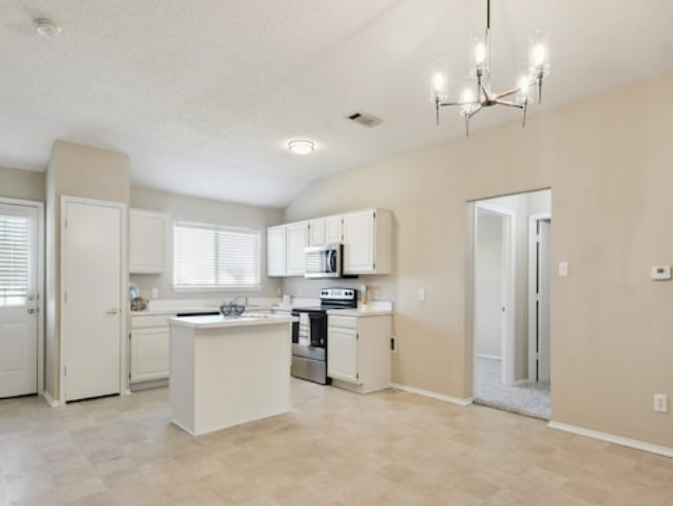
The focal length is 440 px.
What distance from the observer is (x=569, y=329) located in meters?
3.64

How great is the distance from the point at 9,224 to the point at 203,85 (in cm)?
313

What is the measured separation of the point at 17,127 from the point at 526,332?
5898 mm

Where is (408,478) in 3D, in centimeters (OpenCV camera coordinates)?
(45, 142, 265)

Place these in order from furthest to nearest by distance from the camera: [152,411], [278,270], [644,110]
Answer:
1. [278,270]
2. [152,411]
3. [644,110]

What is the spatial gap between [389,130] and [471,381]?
2.69 metres

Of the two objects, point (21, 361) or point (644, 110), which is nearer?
point (644, 110)

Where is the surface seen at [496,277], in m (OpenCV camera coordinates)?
(2.68, 0.43, 7.32)

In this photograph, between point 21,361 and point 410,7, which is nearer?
point 410,7

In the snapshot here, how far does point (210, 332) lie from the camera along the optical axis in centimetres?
352

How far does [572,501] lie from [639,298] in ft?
5.47

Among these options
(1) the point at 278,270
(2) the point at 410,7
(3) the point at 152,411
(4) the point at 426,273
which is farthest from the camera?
(1) the point at 278,270

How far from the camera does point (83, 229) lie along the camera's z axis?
4.57 metres

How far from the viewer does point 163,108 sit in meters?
3.86

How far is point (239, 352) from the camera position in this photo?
371cm

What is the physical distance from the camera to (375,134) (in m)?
4.56

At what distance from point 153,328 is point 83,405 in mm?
1104

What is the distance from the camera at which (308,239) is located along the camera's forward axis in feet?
19.8

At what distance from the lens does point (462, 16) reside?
2.59m

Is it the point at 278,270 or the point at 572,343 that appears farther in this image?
the point at 278,270

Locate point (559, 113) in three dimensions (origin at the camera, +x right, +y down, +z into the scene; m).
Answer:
(1.90, -1.18, 3.84)

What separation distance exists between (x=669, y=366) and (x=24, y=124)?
5.65m

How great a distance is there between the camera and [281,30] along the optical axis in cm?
274
